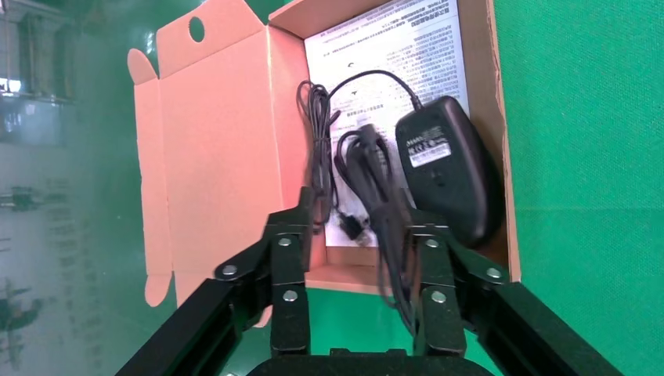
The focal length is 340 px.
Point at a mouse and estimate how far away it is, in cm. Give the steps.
Position in the image: (447, 168)
Opposite edges: (417, 110), (482, 240)
Span in the image = √((482 − 417)² + (240 − 110)²) = 145 px
Actual span ≈ 9.5 cm
Distance = focal length × actual span ÷ span in the image = 340 × 9.5 ÷ 145 = 22.3 cm
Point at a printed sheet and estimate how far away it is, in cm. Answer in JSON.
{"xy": [392, 47], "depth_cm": 27.4}
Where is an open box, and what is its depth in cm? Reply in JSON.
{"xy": [211, 150], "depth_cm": 35.3}
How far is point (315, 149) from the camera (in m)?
0.312
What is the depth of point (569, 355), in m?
0.077
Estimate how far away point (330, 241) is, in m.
0.323
